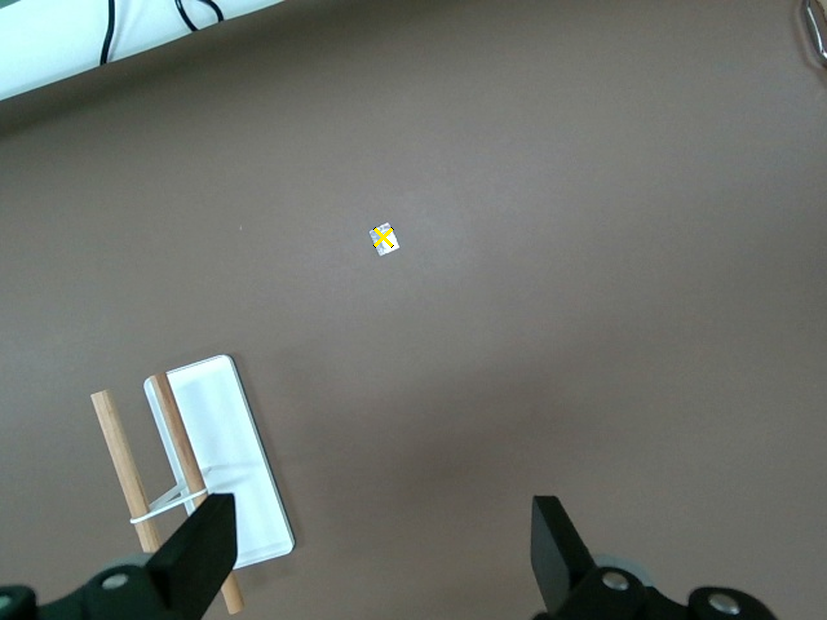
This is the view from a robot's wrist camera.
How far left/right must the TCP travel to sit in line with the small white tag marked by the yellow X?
The off-center distance of the small white tag marked by the yellow X from the gripper centerline is 29 millimetres to the left.
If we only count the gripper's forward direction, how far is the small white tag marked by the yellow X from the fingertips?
Moving straight along its axis, the tool tip reaches the level of the small white tag marked by the yellow X after 408 millimetres.
